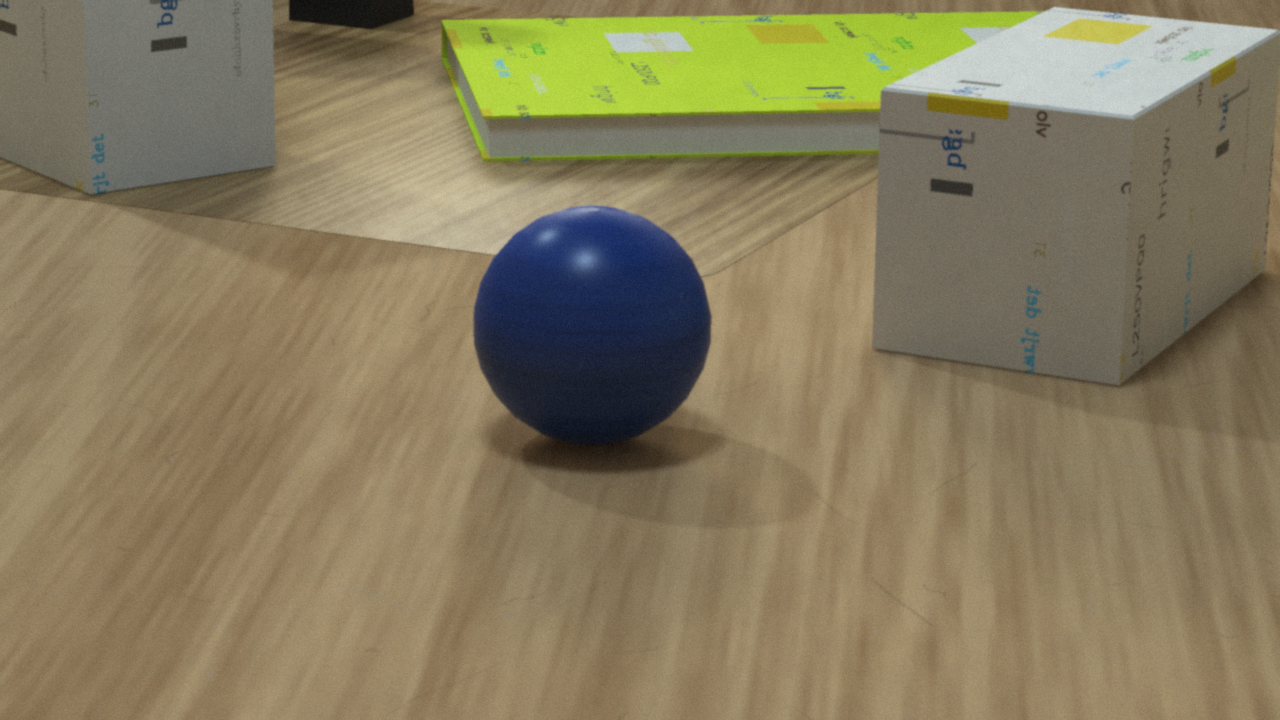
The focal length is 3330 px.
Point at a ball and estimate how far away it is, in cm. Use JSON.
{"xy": [592, 325], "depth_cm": 76.4}
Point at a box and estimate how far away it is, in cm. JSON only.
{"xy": [1073, 192], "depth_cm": 83.8}
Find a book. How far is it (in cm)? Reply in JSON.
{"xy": [692, 81], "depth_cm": 112.2}
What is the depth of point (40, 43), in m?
1.031
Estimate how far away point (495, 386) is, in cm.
78.4
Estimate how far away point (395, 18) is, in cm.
129.3
